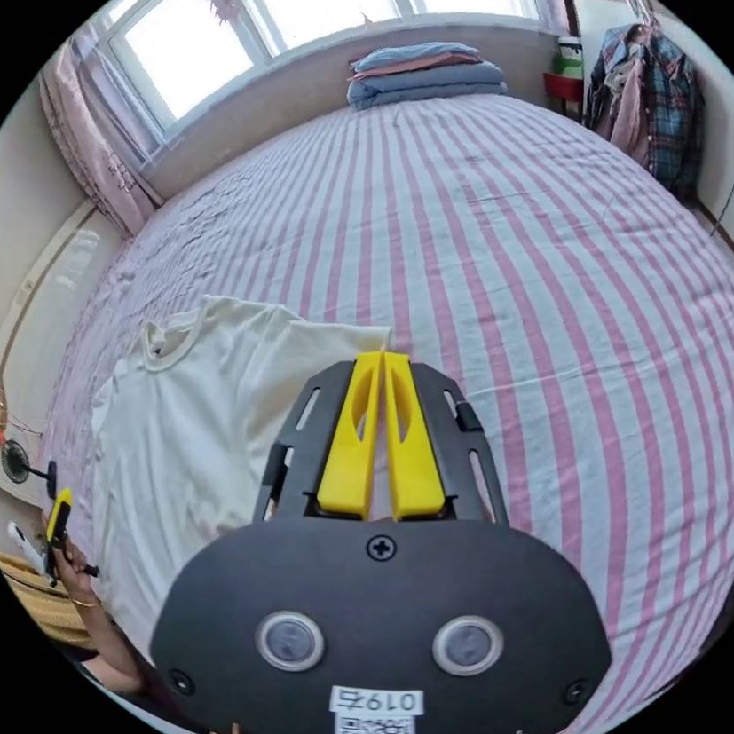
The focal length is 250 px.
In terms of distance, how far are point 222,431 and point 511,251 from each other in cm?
35.1

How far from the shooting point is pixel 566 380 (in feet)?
0.491

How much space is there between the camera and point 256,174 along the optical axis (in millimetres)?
616

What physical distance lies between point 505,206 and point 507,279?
13.0cm

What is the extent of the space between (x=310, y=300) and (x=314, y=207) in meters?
0.225

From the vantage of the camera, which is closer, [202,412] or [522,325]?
[522,325]

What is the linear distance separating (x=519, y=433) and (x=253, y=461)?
0.716ft

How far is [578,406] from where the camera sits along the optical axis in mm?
139

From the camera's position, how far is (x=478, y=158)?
30.0cm

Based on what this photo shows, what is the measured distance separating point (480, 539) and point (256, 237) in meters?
0.497

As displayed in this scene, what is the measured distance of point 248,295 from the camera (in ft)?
1.050

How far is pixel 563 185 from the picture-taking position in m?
0.220

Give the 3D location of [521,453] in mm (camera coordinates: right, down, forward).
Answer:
(106, 61, 146)

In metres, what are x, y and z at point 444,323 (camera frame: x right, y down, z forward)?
(0.067, -0.038, 0.206)

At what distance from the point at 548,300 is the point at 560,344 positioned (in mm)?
45

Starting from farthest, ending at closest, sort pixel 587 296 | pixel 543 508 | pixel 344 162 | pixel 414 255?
pixel 344 162 > pixel 414 255 > pixel 587 296 > pixel 543 508

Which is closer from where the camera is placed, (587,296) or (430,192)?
(587,296)

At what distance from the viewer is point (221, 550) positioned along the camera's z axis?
43 millimetres

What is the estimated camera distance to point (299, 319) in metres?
0.247

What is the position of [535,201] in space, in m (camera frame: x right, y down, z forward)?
(0.213, -0.209, 0.226)

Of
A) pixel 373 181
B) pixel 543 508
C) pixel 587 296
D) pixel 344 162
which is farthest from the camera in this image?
pixel 344 162

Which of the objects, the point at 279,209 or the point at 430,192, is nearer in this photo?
the point at 430,192

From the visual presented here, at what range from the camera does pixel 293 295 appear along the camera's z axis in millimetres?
289
